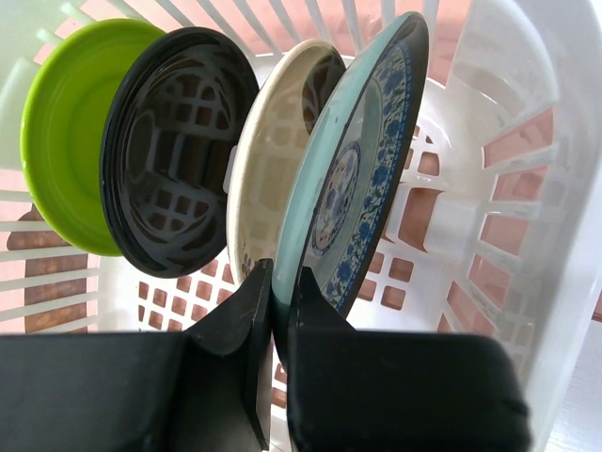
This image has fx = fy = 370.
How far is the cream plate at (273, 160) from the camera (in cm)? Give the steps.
True span ≈ 11.3 cm
Edge pixels: (231, 267), (315, 40)
Span in the image = √((315 − 231)² + (267 − 40)²) = 242 px
Distance from the camera = focal length × true span / span in the image = 370 × 11.3 / 242 = 17.3 cm
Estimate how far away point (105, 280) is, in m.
0.334
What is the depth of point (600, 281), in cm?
10.8
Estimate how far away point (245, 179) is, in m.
0.146
